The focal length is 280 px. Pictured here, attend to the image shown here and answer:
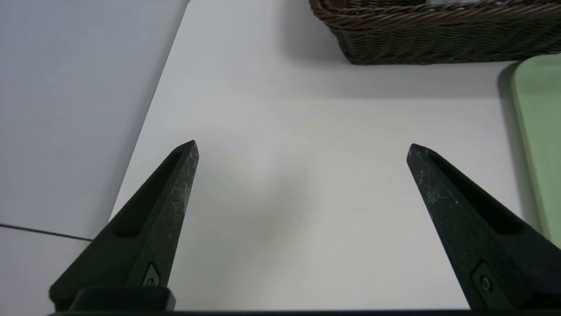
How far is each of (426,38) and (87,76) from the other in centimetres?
45.5

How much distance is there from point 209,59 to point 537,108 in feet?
1.279

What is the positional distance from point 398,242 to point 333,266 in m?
0.063

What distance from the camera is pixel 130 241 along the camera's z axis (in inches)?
2.84

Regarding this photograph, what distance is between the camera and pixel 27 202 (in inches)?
13.46

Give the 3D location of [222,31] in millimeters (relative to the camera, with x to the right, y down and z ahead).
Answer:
(-86, -191, 421)

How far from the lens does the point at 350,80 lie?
1.119 feet

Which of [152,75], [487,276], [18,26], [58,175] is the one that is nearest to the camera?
[487,276]

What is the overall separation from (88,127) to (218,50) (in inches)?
8.05

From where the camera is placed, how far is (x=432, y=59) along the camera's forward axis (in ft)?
1.045

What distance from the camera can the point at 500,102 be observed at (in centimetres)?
29.5

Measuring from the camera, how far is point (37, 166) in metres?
0.364

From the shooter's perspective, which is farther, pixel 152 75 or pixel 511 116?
pixel 152 75

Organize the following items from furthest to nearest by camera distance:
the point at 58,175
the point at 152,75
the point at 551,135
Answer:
the point at 152,75 → the point at 58,175 → the point at 551,135

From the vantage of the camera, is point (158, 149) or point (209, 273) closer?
point (209, 273)

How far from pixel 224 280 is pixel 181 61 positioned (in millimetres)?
308

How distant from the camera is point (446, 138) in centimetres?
28.9

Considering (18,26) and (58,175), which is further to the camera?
(18,26)

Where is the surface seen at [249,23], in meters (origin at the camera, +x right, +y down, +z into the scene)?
(-0.045, -0.202, 0.418)

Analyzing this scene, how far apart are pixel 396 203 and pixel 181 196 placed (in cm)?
22.8

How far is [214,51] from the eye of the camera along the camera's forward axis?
0.407 metres

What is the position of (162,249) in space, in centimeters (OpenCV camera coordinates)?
(-3.5, 2.7, 8.3)

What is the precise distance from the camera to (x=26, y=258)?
31.0 cm
